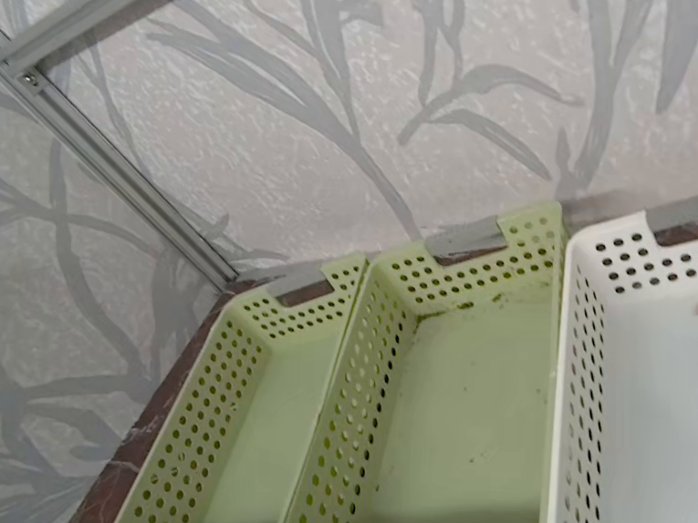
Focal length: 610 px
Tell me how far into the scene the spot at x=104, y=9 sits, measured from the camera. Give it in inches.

27.4 in.

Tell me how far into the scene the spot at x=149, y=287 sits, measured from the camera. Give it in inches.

38.6 in.

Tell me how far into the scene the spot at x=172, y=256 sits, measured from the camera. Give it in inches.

39.6 in.

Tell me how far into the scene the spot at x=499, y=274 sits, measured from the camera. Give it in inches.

23.1 in.

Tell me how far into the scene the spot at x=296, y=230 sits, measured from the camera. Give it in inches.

35.0 in.

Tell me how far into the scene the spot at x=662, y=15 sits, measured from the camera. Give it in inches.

17.5 in.

